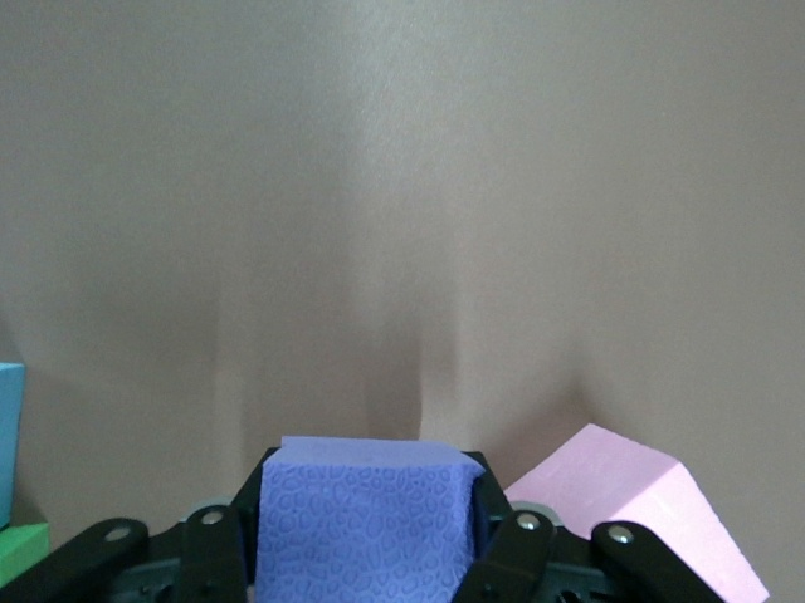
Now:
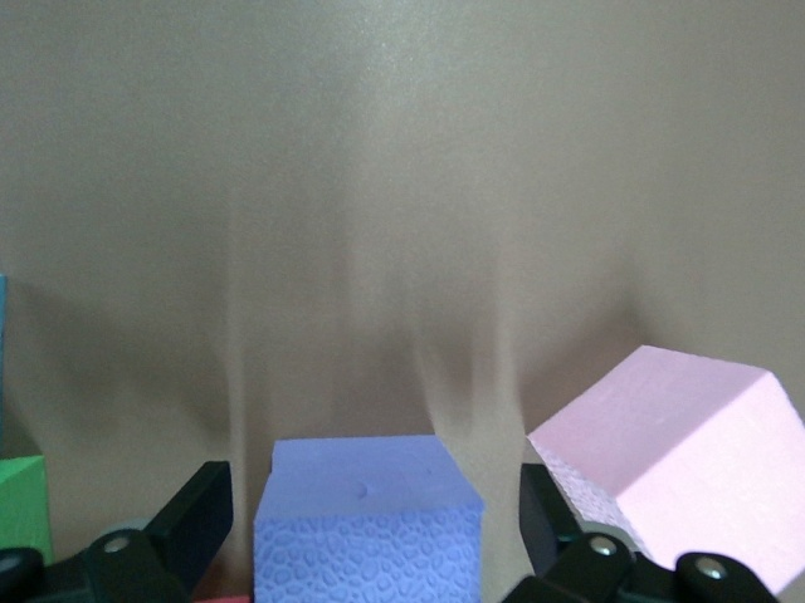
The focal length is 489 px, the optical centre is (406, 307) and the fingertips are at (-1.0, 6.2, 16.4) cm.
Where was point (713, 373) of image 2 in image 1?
[639, 458]
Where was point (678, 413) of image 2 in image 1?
[605, 496]
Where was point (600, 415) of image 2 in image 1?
[544, 491]
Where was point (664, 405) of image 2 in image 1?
[596, 486]
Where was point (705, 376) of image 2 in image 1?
[632, 460]
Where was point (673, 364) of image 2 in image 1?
[610, 446]
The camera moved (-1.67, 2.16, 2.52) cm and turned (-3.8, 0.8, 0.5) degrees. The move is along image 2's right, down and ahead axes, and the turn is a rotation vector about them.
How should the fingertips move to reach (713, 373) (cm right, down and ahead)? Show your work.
Match in image 1: (639, 458)
Lens distortion: small
Without the rotation = (639, 458) rotated by (3.8, -0.8, -0.5) degrees = (628, 420)
Disparity in x = 628 − 713 = -85 px
Pixels from centre = 628 − 406 = 222 px
Depth = (focal length × move right − pixels from centre × move ahead) / disparity = (489 × (-1.67) − 222 × 2.52) / (-85) = (-816.63 − 559.44) / (-85) = -1376.07 / (-85) = 16.2 cm
Right of the camera = (x − centre x) × depth / focal length = (713 − 406) × 16.2 / 489 = 10.2 cm
Down from the camera = (y − centre y) × depth / focal length = (373 − 307) × 16.2 / 489 = 2.2 cm
From the fingertips = (right, down, depth) − fingertips = (10.2, 2.2, 16.2) − (-1.0, 6.2, 16.4) = (11.2, -4.0, -0.2) cm
Would closing now pinch that exact spot? no
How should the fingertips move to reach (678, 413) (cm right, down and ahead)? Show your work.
Match in image 1: (605, 496)
Lens distortion: small
Without the rotation = (605, 496) rotated by (3.8, -0.8, -0.5) degrees = (594, 457)
Disparity in x = 594 − 678 = -84 px
Pixels from centre = 594 − 406 = 188 px
Depth = (focal length × move right − pixels from centre × move ahead) / disparity = (489 × (-1.67) − 188 × 2.52) / (-84) = (-816.63 − 473.76) / (-84) = -1290.39 / (-84) = 15.4 cm
Right of the camera = (x − centre x) × depth / focal length = (678 − 406) × 15.4 / 489 = 8.6 cm
Down from the camera = (y − centre y) × depth / focal length = (413 − 307) × 15.4 / 489 = 3.3 cm
From the fingertips = (right, down, depth) − fingertips = (8.6, 3.3, 15.4) − (-1.0, 6.2, 16.4) = (9.6, -2.9, -1.0) cm
Would closing now pinch that exact spot? no
